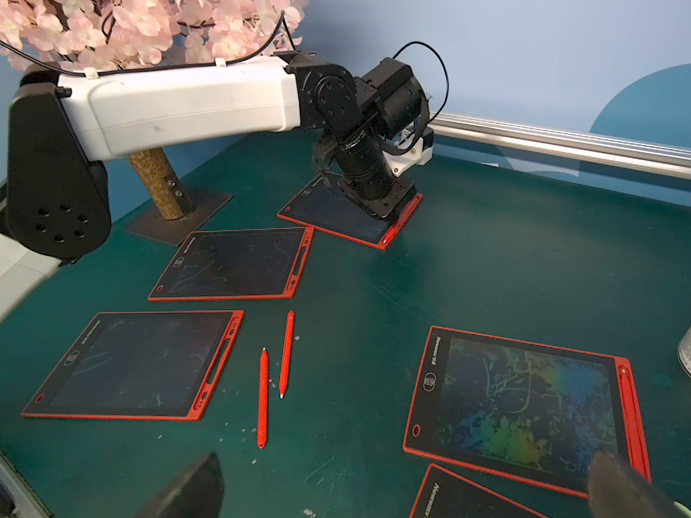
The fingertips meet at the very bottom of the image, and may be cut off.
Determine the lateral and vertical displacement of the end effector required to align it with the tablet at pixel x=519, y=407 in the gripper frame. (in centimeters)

The alignment correction needed for the tablet at pixel x=519, y=407 in the gripper's frame is 12.9 centimeters to the right and 21.5 centimeters down.

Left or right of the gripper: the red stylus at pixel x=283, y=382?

left

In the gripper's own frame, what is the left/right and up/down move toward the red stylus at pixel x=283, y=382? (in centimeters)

Shift 13.7 centimeters to the left and 22.2 centimeters down.

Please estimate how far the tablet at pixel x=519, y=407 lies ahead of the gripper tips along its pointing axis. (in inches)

It's 9.1 inches.

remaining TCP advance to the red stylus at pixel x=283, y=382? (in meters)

It's 0.271 meters.

